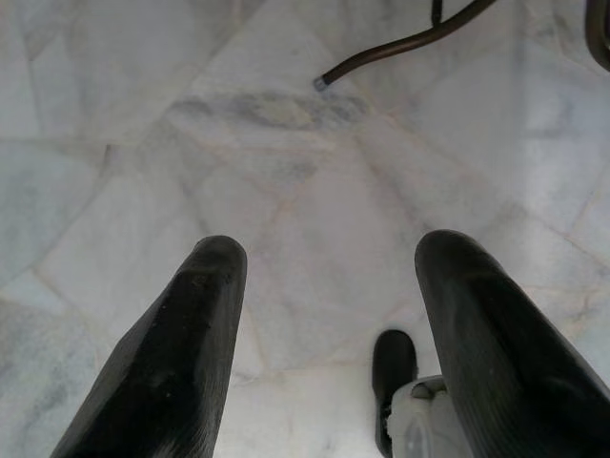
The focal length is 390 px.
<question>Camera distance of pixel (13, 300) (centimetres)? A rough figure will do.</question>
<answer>72 centimetres</answer>
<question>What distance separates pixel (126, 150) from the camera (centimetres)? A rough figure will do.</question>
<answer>77 centimetres</answer>
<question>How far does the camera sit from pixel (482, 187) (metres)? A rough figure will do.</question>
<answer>0.68 metres</answer>
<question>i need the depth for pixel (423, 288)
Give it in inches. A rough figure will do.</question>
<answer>4 inches</answer>
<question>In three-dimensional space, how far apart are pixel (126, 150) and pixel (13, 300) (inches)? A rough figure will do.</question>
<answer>14 inches</answer>
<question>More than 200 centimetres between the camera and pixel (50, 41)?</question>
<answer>no</answer>
